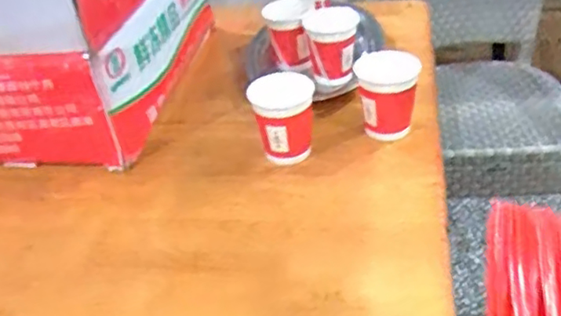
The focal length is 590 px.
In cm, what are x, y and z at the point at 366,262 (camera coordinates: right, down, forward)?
(8.0, 9.7, 54.5)

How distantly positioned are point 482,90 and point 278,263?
37.00 inches

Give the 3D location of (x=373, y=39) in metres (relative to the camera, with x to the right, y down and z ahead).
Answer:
(0.137, -0.174, 0.878)

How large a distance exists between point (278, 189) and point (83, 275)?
0.700 ft

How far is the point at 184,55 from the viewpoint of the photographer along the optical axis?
82.8cm

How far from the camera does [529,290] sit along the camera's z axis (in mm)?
284

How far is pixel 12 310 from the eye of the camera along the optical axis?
21.47 inches

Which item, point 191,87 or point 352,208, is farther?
point 191,87

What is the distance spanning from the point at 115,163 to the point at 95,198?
0.058 meters

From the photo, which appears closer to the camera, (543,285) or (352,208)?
(543,285)

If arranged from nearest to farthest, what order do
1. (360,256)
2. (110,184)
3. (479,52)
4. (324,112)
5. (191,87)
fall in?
(360,256)
(110,184)
(324,112)
(191,87)
(479,52)

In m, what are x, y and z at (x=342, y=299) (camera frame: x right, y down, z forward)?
(0.055, 0.124, 0.514)

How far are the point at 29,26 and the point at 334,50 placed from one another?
36.9 centimetres

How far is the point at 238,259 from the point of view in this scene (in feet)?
1.845

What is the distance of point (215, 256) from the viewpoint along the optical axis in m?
0.570

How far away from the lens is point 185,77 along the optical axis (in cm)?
83.0

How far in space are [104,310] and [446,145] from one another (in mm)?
802

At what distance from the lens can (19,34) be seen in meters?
0.652

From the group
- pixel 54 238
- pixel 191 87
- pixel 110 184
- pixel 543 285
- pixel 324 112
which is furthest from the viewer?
pixel 191 87

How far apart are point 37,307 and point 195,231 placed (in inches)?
6.32

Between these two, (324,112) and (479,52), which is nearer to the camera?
(324,112)

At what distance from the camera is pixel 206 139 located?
0.767 metres

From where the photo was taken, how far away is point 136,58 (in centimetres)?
71.0
